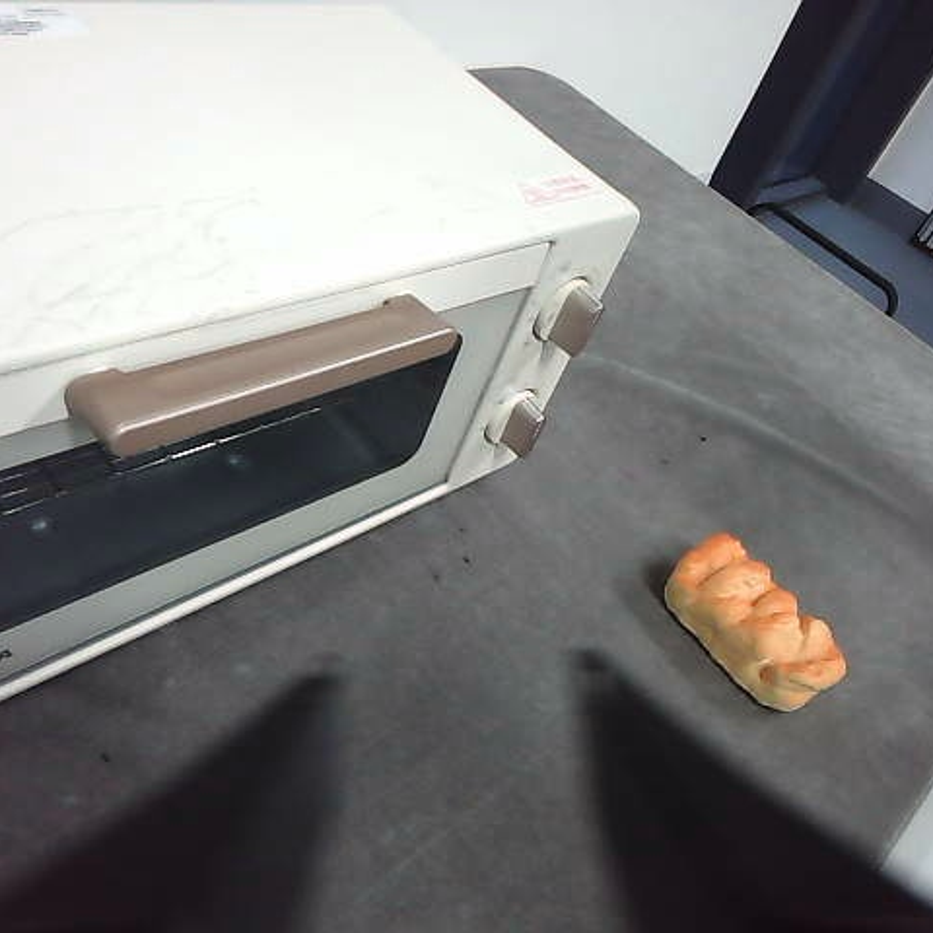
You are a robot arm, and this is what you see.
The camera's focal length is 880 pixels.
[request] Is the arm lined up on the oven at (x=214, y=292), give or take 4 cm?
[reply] no
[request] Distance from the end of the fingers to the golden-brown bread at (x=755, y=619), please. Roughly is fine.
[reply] approx. 41 cm
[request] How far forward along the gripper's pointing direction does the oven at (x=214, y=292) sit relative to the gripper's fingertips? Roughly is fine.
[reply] approx. 18 cm
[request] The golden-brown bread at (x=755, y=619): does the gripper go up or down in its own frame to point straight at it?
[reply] down
